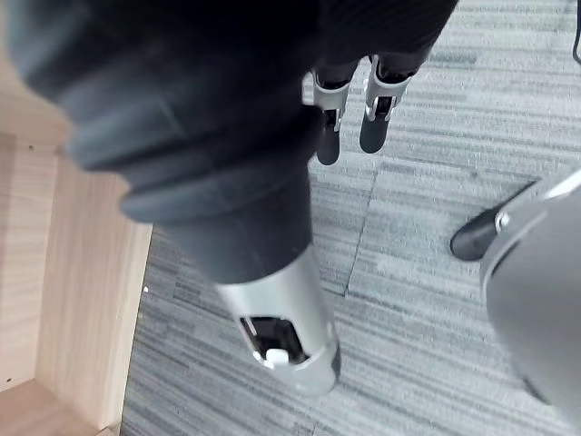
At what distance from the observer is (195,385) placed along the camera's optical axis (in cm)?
75.7

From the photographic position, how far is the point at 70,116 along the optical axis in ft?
0.144

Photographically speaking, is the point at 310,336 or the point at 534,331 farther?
the point at 534,331

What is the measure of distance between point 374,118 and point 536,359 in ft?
0.477

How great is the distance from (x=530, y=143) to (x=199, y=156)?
616mm

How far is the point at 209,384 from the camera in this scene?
740 mm

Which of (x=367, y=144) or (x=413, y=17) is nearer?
(x=413, y=17)

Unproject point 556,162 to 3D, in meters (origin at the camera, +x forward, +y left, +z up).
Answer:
(0.448, -0.454, 0.109)

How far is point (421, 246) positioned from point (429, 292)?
90 millimetres

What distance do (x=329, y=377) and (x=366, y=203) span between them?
0.521 m

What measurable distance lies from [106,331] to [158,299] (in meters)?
0.174

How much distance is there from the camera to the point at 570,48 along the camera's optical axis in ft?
1.424

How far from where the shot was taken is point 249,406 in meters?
0.695

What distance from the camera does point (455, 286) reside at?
51.1 cm

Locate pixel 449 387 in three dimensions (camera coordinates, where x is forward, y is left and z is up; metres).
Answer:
(0.521, -0.318, -0.303)

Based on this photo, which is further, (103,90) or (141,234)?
(141,234)

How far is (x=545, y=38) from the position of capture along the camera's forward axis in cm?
44.7

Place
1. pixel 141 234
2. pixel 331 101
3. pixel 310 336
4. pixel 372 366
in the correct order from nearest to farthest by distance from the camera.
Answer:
1. pixel 310 336
2. pixel 331 101
3. pixel 372 366
4. pixel 141 234

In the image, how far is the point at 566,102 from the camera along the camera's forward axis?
44.0cm

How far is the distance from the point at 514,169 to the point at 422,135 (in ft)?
0.527

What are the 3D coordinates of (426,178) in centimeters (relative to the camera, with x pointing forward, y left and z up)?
(52.2, -27.3, 9.4)

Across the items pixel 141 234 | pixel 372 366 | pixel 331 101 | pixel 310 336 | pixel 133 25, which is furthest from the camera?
pixel 141 234

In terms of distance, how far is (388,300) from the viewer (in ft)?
1.832
